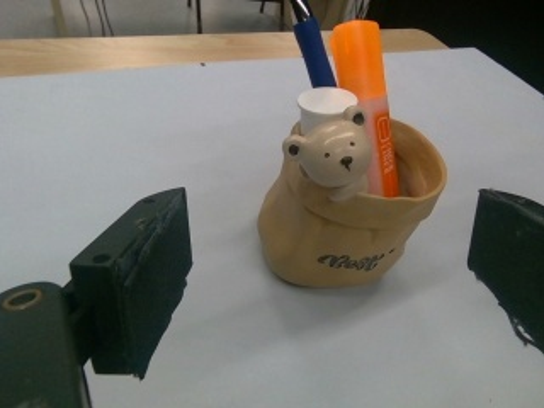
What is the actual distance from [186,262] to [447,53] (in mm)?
512

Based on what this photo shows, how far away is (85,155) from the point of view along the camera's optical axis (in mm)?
253

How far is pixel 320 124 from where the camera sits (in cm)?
15.3

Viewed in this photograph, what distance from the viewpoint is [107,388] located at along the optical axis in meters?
0.16

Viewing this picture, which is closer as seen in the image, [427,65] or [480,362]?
[480,362]

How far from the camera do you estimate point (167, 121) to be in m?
0.29

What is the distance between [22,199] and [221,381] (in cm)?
15.6

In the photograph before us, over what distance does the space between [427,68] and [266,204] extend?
1.110 feet

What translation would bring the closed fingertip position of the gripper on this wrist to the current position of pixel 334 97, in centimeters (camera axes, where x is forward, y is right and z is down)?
(5.2, 1.2, -5.5)

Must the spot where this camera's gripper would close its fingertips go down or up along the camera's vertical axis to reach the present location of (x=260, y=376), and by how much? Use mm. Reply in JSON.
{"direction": "down", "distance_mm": 74}

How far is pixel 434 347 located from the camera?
0.644ft

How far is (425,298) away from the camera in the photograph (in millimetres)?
217

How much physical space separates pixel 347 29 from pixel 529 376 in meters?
0.21

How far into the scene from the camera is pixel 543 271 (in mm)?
72

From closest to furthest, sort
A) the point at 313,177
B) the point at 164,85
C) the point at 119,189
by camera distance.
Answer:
the point at 313,177 → the point at 119,189 → the point at 164,85

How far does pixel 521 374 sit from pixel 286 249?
0.15 metres

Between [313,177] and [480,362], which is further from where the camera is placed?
[480,362]

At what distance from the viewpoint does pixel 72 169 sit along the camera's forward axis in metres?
0.24

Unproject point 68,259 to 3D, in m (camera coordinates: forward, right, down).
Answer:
(0.201, -0.107, 0.029)

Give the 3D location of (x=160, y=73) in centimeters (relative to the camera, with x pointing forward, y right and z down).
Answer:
(33.2, -9.8, -11.5)

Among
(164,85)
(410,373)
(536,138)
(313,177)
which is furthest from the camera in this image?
(536,138)

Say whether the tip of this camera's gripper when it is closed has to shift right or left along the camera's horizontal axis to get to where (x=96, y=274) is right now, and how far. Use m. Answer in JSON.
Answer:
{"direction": "left", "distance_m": 0.046}

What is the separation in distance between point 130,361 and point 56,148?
22.6 centimetres

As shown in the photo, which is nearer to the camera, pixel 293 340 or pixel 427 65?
pixel 293 340

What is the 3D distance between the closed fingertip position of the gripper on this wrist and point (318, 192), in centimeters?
4.7

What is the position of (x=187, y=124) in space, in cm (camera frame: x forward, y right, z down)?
(29.1, -6.5, -6.2)

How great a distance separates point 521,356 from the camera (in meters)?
0.20
